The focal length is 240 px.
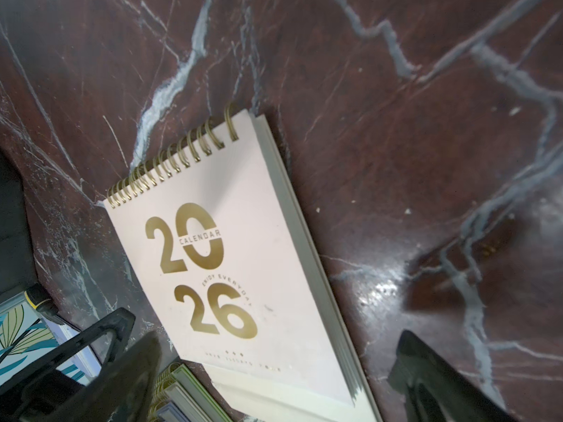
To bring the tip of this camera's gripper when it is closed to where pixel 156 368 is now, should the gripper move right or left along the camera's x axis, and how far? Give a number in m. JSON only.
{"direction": "left", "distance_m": 0.049}

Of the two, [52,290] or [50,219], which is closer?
[50,219]

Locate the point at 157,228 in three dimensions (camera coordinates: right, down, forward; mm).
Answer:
(-78, 10, 148)

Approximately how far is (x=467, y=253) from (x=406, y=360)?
4.3cm

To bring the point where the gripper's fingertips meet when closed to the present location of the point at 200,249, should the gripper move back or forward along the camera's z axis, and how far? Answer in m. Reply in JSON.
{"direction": "forward", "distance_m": 0.037}

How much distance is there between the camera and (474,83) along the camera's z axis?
67 millimetres

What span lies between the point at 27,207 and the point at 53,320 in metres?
0.326

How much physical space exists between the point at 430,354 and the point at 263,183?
0.081 meters

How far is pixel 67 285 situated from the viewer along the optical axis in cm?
38.3

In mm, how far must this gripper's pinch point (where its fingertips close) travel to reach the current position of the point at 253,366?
70

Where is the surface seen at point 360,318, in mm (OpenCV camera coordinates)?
(39, 50, 119)

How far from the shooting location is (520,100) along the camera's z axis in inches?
2.54

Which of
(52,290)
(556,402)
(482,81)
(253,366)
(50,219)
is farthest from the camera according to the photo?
(52,290)

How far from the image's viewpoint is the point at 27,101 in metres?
0.201

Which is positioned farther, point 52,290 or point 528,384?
point 52,290

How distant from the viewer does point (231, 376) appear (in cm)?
19.5

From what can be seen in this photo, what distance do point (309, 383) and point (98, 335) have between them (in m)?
0.160

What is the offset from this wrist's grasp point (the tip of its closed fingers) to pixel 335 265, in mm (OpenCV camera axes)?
(27, -25, 18)

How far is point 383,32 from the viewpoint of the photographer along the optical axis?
72mm

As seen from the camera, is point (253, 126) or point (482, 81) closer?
point (482, 81)

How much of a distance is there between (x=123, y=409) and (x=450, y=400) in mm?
102

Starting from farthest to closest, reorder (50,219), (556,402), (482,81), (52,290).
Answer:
(52,290) > (50,219) > (556,402) > (482,81)

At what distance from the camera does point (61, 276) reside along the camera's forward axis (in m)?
0.380

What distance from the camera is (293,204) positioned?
0.106 metres

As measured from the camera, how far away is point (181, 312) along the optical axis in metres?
0.168

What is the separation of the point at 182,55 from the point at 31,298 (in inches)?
24.37

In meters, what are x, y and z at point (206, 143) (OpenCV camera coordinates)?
(-0.034, -0.028, 0.105)
